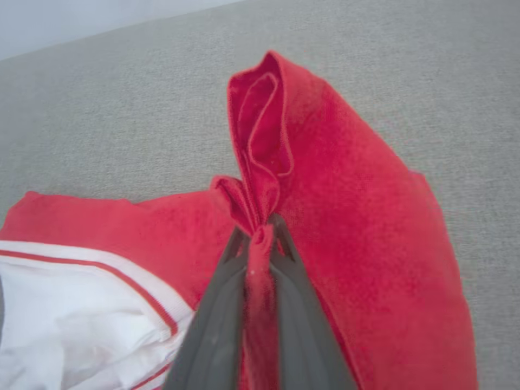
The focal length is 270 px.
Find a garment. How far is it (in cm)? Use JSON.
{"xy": [364, 195], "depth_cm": 16.5}
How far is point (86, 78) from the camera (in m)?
0.278
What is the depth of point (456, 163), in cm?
17.8
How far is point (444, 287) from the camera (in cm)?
14.5
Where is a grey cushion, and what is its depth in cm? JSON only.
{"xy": [477, 77], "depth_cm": 20.5}
